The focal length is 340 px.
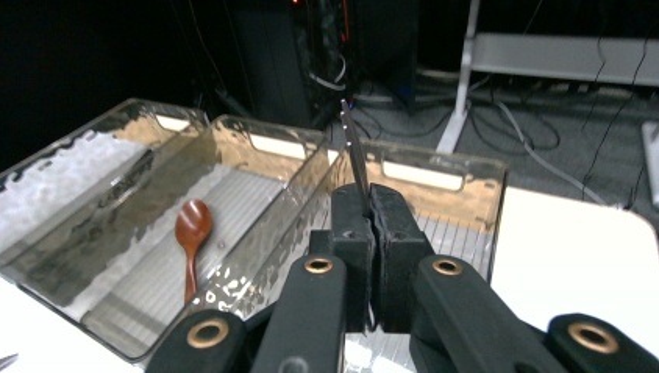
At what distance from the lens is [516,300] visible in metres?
0.284

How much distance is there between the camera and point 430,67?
2037 millimetres

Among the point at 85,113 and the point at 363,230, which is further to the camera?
the point at 85,113

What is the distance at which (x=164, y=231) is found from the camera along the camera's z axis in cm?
38.9

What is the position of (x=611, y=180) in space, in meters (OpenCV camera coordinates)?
(1.039, -0.023, 1.243)

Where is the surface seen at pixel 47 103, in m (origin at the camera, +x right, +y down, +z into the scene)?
(-0.781, -0.230, 0.932)

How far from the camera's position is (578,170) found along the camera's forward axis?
1299 mm

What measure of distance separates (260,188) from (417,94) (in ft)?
5.341

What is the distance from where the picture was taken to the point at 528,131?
1.507m

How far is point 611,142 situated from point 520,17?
0.656 meters

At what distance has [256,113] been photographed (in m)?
1.615

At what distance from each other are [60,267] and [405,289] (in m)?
0.366

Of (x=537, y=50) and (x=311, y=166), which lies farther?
(x=537, y=50)

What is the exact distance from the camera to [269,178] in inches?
17.33

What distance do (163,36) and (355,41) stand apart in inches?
39.01

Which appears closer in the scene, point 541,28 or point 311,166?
point 311,166

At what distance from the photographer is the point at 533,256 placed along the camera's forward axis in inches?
12.30
